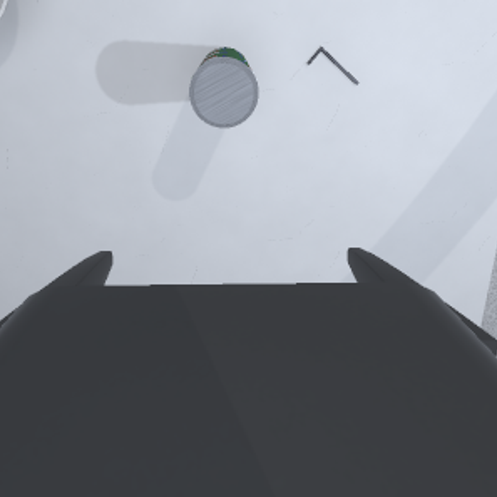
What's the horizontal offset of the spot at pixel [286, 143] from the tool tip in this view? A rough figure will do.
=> right 0.07 metres
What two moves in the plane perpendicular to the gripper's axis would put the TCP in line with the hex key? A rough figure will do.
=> right 0.11 metres, up 0.07 metres
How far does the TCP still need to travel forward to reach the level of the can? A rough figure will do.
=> 0.18 metres
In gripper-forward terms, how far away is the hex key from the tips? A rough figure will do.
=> 0.30 metres
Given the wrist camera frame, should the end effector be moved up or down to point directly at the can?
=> up
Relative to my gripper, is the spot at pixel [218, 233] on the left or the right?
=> left
